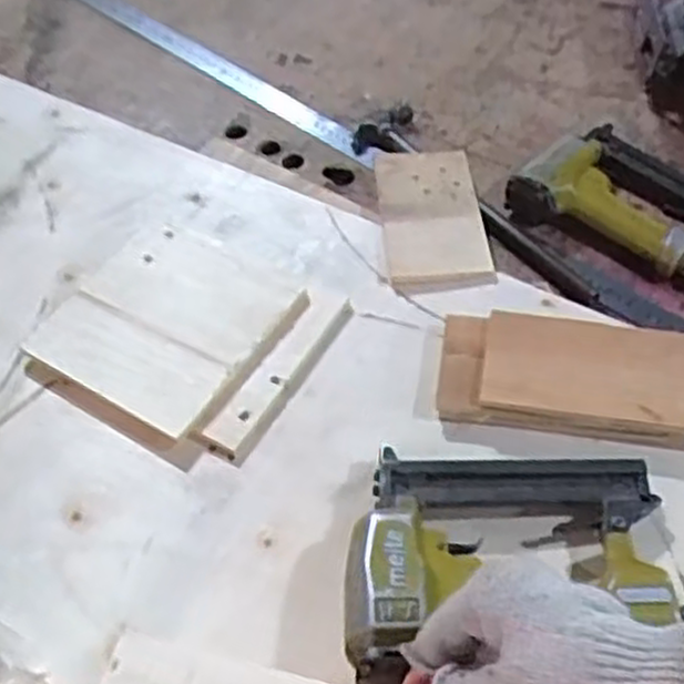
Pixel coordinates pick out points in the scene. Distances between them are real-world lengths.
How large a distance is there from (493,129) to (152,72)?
1.284 ft

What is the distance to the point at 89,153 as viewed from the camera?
887 millimetres

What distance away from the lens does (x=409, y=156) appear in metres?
0.848

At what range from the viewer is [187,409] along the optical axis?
67.5cm

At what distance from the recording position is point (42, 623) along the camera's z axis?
1.951 feet

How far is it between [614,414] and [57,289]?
478 mm

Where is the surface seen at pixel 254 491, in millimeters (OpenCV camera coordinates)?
(-64, 110, 649)

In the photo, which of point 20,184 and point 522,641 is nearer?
point 522,641

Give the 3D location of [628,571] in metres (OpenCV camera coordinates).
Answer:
(0.180, 0.144, 0.548)

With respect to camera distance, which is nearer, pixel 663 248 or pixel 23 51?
pixel 663 248

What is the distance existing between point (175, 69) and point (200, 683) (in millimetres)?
730

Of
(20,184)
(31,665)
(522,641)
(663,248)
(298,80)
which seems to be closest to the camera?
(522,641)

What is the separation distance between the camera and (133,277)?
75.6 cm

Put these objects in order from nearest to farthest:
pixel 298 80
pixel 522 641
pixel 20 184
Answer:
pixel 522 641, pixel 20 184, pixel 298 80

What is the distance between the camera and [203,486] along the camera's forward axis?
656mm

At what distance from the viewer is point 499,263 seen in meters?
0.791

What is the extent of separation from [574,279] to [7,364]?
487 millimetres

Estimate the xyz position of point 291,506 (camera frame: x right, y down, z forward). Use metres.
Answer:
(-0.037, 0.119, 0.639)

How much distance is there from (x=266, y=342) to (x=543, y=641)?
0.365m

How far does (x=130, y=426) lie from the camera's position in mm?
681

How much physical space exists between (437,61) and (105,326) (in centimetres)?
49.6

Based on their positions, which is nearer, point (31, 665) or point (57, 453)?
point (31, 665)

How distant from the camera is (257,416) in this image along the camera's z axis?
0.678 meters
